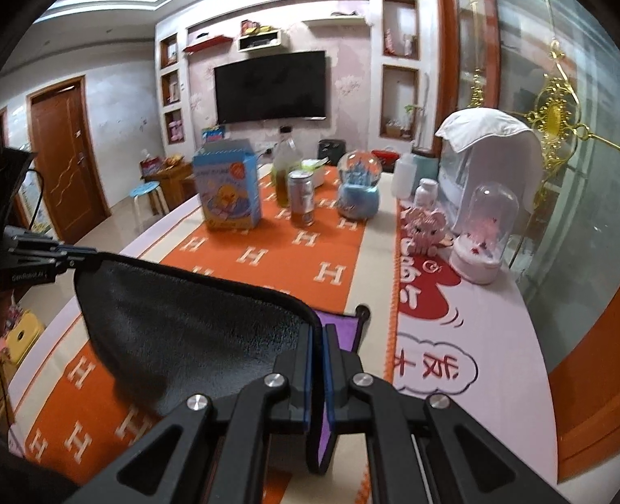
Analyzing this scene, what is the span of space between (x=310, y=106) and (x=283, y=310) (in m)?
2.180

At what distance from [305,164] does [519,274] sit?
724 mm

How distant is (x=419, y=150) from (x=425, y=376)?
2.046 ft

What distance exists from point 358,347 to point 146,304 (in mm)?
239

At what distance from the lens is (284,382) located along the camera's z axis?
0.072 metres

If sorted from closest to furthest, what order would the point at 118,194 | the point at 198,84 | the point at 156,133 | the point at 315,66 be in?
the point at 315,66 → the point at 198,84 → the point at 118,194 → the point at 156,133

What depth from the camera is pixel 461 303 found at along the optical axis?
0.342 meters

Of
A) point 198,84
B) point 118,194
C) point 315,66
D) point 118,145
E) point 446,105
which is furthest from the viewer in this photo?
point 118,194

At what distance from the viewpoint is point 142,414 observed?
0.170 metres

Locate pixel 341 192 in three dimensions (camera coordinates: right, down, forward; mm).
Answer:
(70, -136, 551)

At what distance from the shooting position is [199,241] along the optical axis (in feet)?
1.655

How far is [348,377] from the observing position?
77 mm

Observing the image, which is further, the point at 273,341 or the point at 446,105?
the point at 446,105

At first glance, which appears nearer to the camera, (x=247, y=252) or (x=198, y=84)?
(x=247, y=252)

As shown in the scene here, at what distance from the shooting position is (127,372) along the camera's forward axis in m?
0.163

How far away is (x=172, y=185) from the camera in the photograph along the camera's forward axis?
7.136 ft

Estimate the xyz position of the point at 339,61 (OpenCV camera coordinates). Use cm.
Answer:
(23.6, -162.0, 163.6)

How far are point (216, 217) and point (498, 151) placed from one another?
0.609 m

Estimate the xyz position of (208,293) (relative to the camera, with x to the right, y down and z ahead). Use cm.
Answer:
(-6.9, 2.8, 15.7)

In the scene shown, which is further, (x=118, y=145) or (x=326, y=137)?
(x=118, y=145)

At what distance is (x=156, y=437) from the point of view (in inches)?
1.69

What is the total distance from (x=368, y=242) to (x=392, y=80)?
1868 mm

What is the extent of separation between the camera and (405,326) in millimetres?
314
